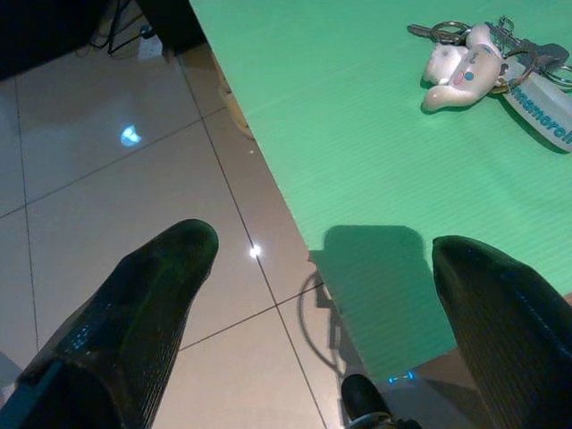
How much distance separates the camera from the surface at (156, 134)?
1: 0.574 metres 2: 0.912 metres
2
Report the depth value at the surface at (93, 220).
1: 0.869 metres 2: 1.438 metres
1
how far away is the surface at (321, 411) from the camera in this shot
1: 1.288 metres 2: 2.557 metres 3: 0.649 metres
3
Straight-line distance, the surface at (321, 411) to the surface at (156, 134)?
1: 0.735 metres 2: 1.252 metres
1
Need depth of the surface at (397, 233) from the camera.
1: 0.372 metres 2: 0.169 metres
2
Need to know if the surface at (236, 93) is further from the camera than the surface at (281, 374).
1: Yes 2: No
2
What is the true 3D distance from the surface at (281, 374) to the surface at (397, 233)?
1: 0.295 metres 2: 0.590 metres 3: 1.179 metres
2
